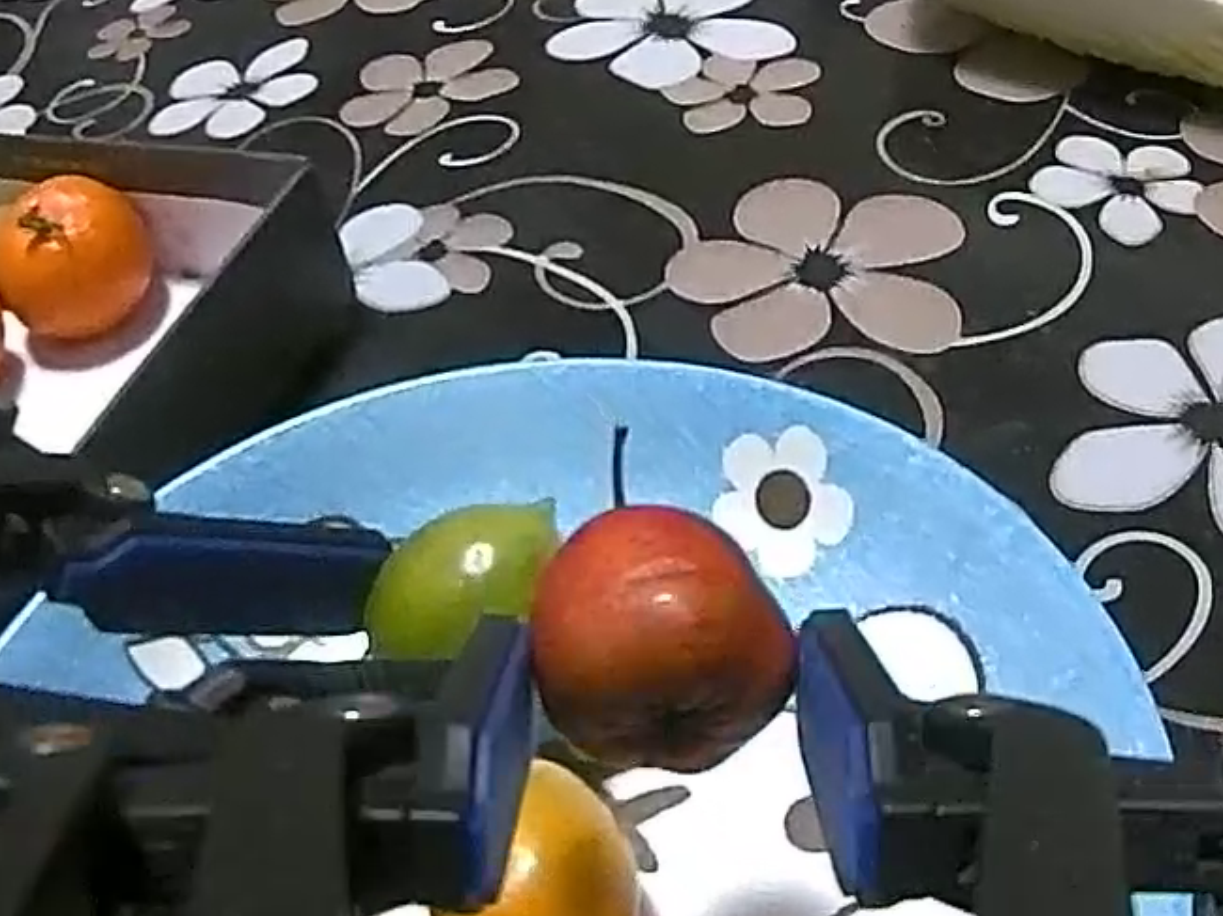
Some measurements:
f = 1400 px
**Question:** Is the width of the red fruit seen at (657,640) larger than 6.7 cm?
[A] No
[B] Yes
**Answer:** A

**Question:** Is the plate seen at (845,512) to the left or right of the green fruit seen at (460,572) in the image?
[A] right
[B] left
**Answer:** A

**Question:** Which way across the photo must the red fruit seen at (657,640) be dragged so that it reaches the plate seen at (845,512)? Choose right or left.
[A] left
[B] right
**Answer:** B

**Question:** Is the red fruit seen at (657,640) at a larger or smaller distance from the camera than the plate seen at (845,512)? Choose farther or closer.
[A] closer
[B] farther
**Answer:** A

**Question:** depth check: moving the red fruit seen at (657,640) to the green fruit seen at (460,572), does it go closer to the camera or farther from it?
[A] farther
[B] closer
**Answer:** A

